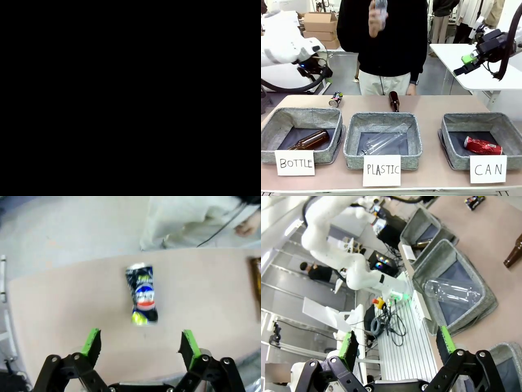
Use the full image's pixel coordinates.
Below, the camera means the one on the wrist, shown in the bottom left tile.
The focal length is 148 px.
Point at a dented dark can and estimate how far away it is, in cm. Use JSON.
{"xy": [142, 295], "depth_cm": 26.3}
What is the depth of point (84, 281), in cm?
29.8
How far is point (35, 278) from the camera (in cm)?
29.3
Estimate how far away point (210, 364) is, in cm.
8.8
